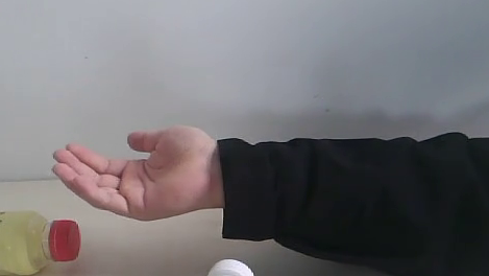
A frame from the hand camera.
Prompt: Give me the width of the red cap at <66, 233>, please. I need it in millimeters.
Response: About 31 mm.

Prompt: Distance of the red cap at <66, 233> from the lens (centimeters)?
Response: Around 49.7 cm.

